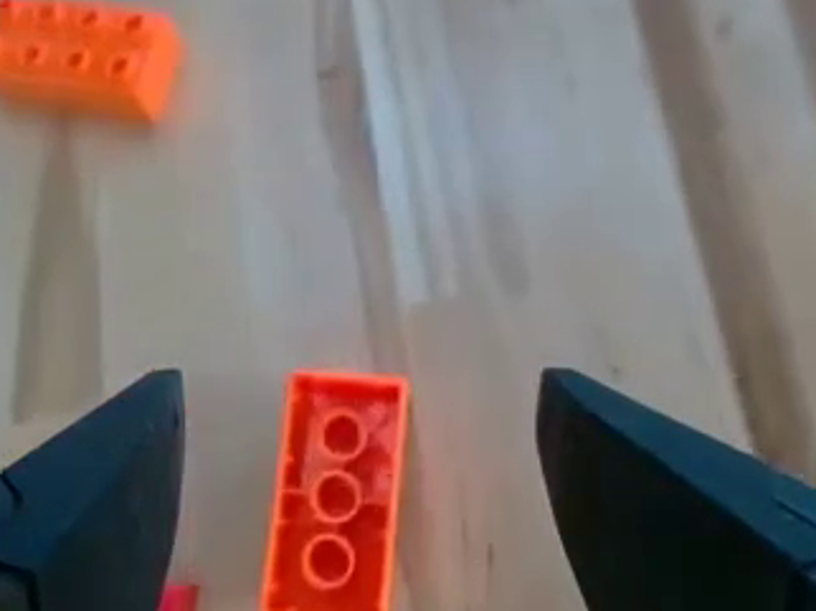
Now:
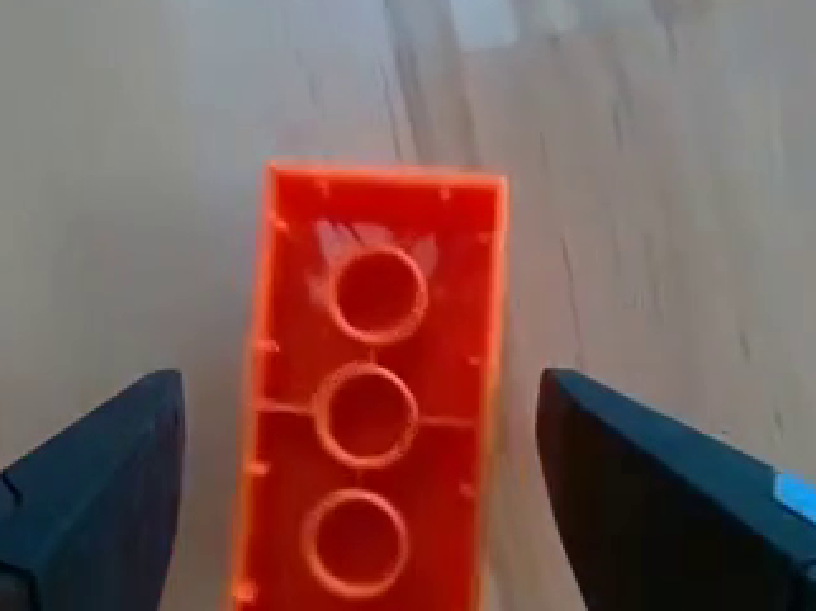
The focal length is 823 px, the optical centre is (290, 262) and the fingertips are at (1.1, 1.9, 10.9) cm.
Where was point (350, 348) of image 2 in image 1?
[329, 463]
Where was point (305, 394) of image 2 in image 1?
[306, 485]
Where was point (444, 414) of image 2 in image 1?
[373, 497]
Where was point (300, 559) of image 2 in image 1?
[300, 569]
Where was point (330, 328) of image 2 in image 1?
[319, 452]
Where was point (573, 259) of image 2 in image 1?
[454, 420]
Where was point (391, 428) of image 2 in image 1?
[347, 504]
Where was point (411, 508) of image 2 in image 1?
[356, 544]
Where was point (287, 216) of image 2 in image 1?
[299, 397]
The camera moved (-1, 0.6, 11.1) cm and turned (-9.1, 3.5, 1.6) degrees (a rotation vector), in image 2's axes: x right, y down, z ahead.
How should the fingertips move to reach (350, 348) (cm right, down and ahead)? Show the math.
In image 1: (329, 463)
Lens distortion: small
With the camera's turn undone = (329, 463) rotated by (9.1, -3.5, -1.6) degrees = (282, 328)
Parallax in x = 282 - 350 = -68 px
Pixels from centre = 282 - 290 = -8 px
Depth = (focal length * move right - pixels from centre * move ahead) / parallax = (823 * (-1) - (-8) * 11.1) / (-68) = (-823 - (-88.8)) / (-68) = -734.2 / (-68) = 10.8 cm
Right of the camera = (x - centre x) * depth / focal length = (350 - 290) * 10.8 / 823 = 0.8 cm
Down from the camera = (y - centre y) * depth / focal length = (348 - 262) * 10.8 / 823 = 1.1 cm
Offset = (right, down, depth) - fingertips = (0.8, 1.1, 10.8) - (1.1, 1.9, 10.9) = (-0.3, -0.8, -0.1) cm
Between the fingers? yes
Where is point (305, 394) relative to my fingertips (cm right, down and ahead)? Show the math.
In image 1: (306, 485)
Lens distortion: small
With the camera's turn undone = (306, 485) rotated by (9.1, -3.5, -1.6) degrees = (260, 350)
Parallax in x = 260 - 305 = -45 px
Pixels from centre = 260 - 290 = -30 px
Depth = (focal length * move right - pixels from centre * move ahead) / parallax = (823 * (-1) - (-30) * 11.1) / (-45) = (-823 - (-333)) / (-45) = -490 / (-45) = 10.9 cm
Right of the camera = (x - centre x) * depth / focal length = (305 - 290) * 10.9 / 823 = 0.2 cm
Down from the camera = (y - centre y) * depth / focal length = (394 - 262) * 10.9 / 823 = 1.7 cm
Offset = (right, down, depth) - fingertips = (0.2, 1.7, 10.9) - (1.1, 1.9, 10.9) = (-0.9, -0.2, 0.0) cm
Between the fingers? yes
